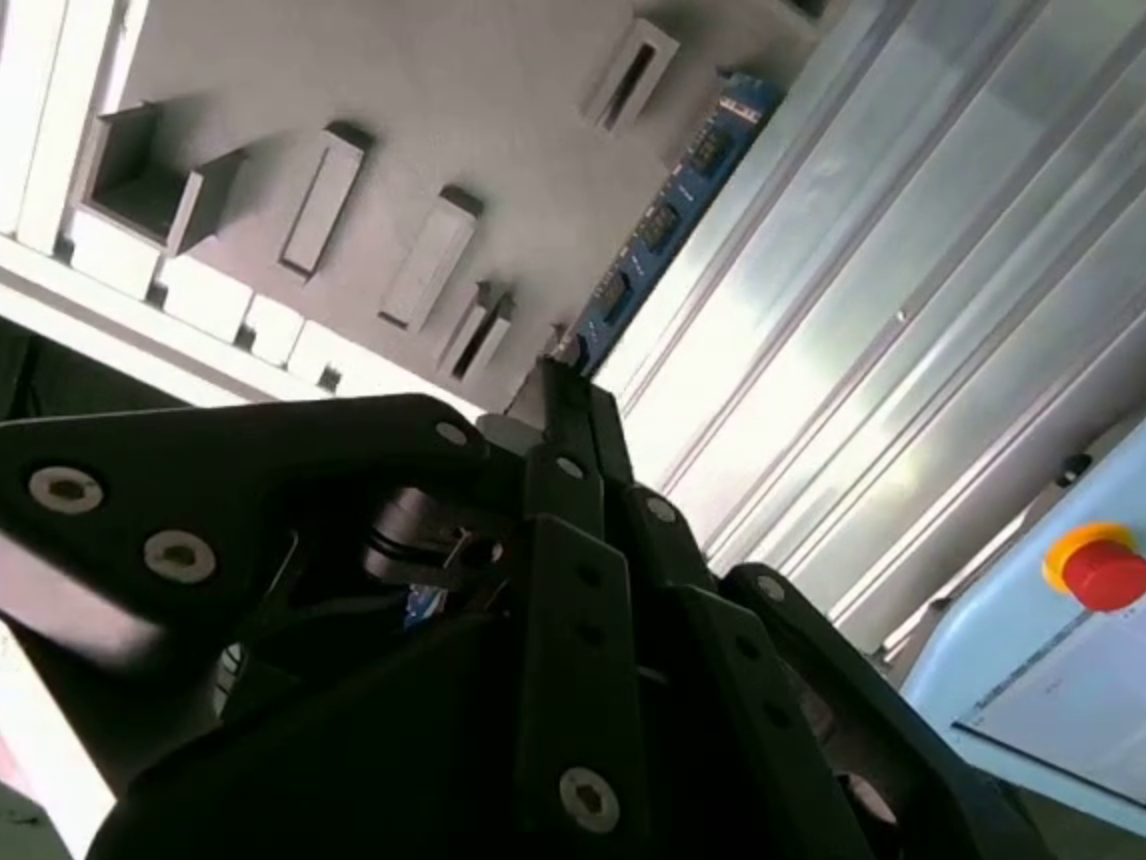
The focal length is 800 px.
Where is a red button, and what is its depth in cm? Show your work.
Position in the image: (1105, 575)
Opposite edges: (1080, 548), (1133, 601)
Size in the image = √((1133 - 1080)² + (601 - 548)²) = 75 px
Real size ≈ 2.9 cm
Distance = focal length · real size / size in the image = 800 · 2.9 / 75 = 30.9 cm
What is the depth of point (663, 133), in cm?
28.9
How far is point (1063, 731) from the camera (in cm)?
39.7
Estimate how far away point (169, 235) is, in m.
0.279
